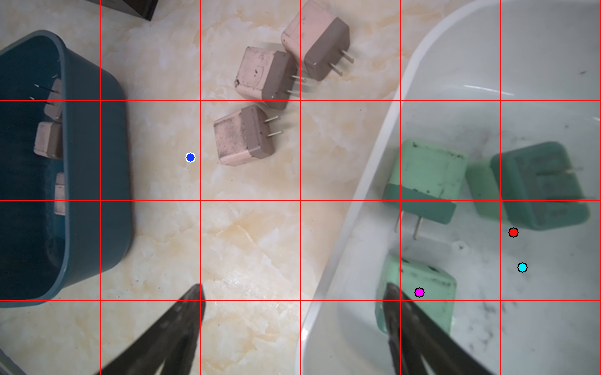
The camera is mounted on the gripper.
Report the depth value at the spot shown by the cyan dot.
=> 14.6 cm
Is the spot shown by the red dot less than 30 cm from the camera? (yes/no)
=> Yes
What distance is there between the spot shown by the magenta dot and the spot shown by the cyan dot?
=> 7.8 cm
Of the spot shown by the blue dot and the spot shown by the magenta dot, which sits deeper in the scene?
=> The spot shown by the blue dot
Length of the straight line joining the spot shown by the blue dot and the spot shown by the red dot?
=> 28.6 cm
